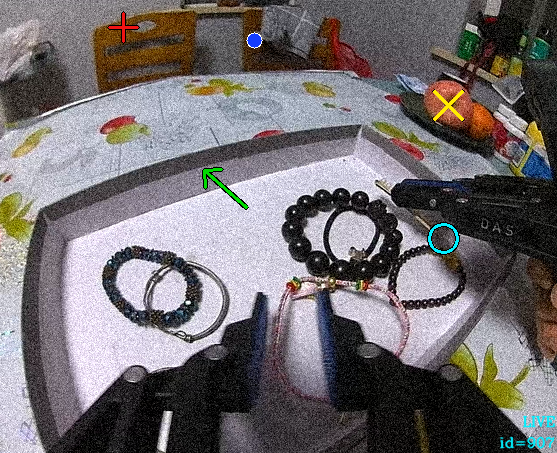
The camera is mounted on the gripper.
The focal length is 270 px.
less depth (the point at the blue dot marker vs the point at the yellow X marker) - the point at the yellow X marker
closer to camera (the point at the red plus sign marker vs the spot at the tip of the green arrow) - the spot at the tip of the green arrow
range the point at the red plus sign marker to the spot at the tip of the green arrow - 1033 millimetres
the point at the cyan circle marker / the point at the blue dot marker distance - 1074 millimetres
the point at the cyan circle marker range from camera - 201 millimetres
